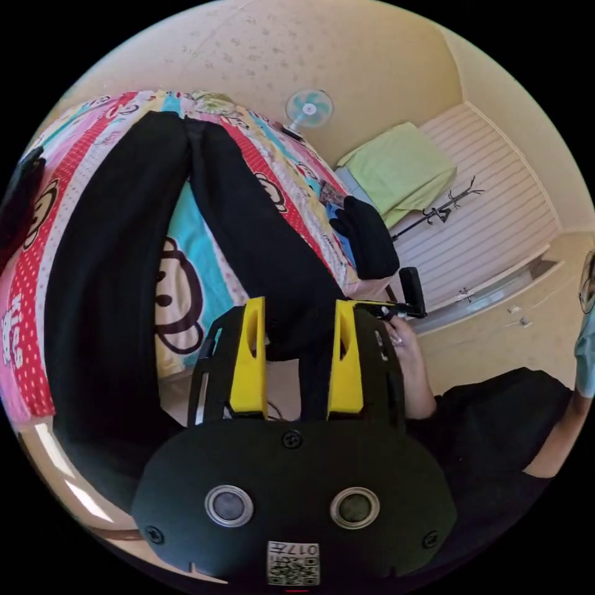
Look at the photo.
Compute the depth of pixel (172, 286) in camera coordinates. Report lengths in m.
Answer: roughly 0.269 m
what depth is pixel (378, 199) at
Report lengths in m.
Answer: roughly 2.023 m
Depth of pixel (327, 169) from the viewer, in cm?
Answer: roughly 125.4 cm
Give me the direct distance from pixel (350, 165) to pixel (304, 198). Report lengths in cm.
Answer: roughly 213.0 cm
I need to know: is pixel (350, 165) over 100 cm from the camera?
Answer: yes
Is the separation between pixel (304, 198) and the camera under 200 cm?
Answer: yes
